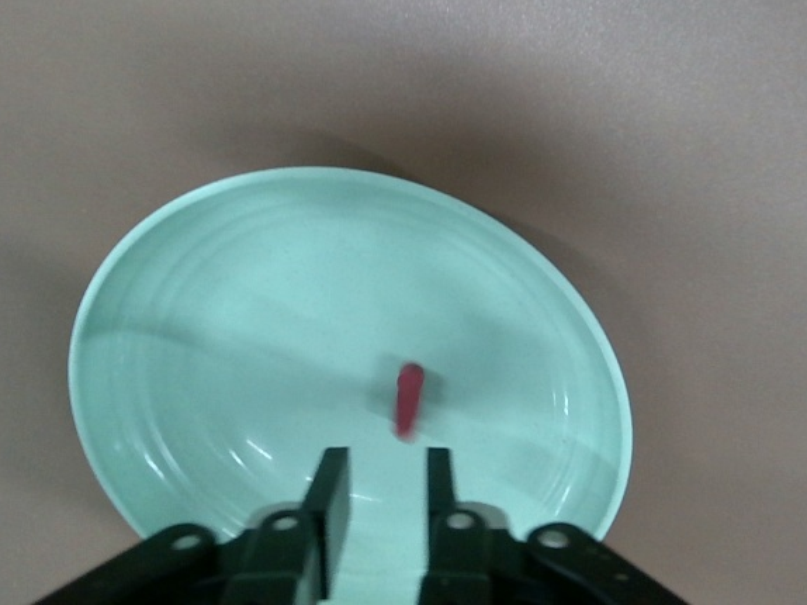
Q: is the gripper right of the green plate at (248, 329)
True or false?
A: true
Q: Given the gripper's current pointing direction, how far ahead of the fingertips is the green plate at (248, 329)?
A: 41 millimeters
